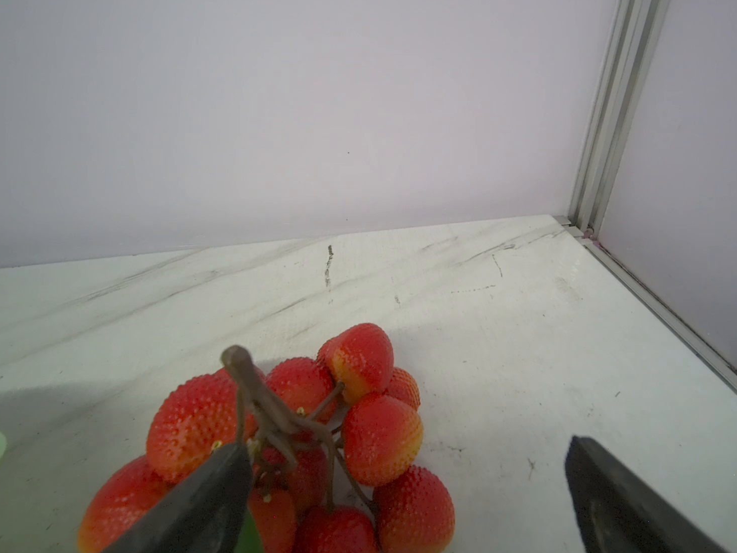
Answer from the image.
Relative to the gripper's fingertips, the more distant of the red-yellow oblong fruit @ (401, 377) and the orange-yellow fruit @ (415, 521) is the red-yellow oblong fruit.
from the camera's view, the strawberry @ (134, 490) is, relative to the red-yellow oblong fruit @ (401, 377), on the left.
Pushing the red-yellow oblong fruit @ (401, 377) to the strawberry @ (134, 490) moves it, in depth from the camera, closer
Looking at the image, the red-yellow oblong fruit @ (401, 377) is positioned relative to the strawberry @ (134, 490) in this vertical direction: up.
